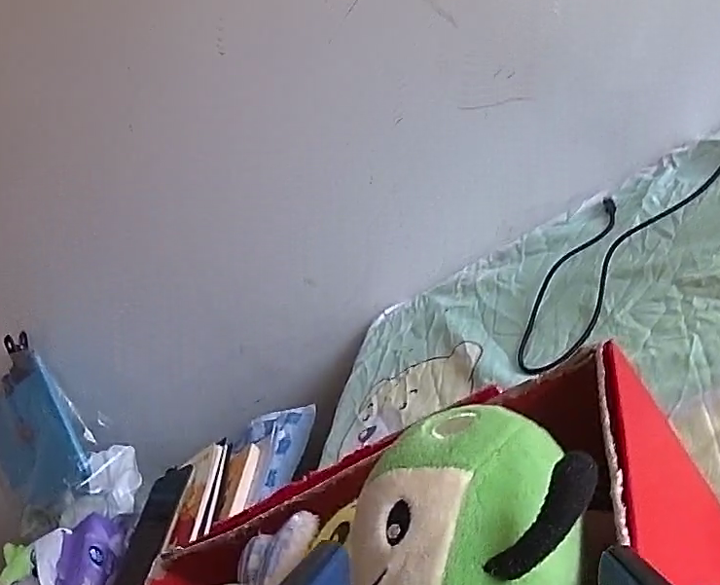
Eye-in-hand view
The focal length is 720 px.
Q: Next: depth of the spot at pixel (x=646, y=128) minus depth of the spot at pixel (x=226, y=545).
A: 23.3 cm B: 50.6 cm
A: A
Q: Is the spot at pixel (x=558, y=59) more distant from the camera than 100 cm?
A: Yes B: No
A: B
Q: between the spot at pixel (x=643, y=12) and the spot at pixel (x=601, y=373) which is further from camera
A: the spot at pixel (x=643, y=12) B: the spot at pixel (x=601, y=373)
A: A
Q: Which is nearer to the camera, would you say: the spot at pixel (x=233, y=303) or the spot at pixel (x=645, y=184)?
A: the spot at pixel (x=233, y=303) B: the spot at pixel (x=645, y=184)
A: B
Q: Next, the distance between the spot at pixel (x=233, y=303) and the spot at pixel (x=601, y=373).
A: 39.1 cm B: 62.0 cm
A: B
